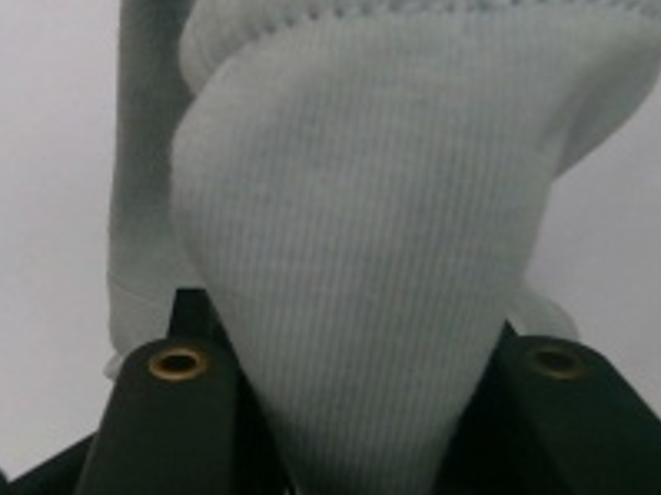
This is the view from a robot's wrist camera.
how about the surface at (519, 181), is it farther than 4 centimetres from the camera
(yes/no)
yes
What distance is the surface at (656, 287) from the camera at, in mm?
316 millimetres.
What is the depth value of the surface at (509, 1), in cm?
About 7 centimetres.
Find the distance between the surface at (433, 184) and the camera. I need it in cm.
Depth: 7 centimetres.
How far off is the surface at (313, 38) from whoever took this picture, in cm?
7 centimetres.
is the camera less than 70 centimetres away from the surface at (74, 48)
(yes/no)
yes
